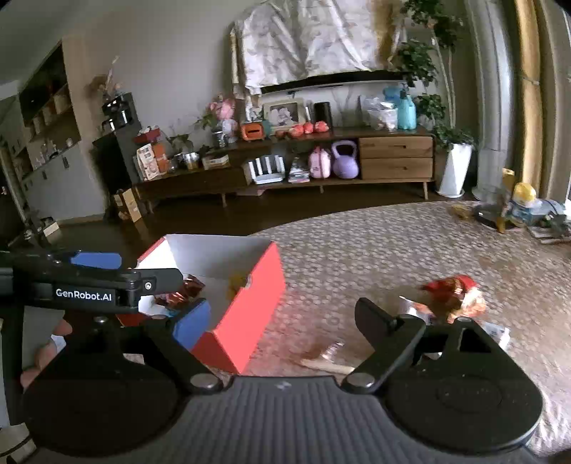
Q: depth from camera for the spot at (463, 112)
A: about 4.5 feet
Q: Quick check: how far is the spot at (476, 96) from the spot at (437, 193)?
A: about 2.6 feet
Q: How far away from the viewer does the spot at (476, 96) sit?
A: about 4.1 feet
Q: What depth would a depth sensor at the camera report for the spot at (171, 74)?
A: about 6.1 feet
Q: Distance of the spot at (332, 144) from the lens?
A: about 5.6 feet
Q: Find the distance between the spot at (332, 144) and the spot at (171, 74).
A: about 5.1 feet
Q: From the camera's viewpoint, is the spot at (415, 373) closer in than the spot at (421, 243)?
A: yes
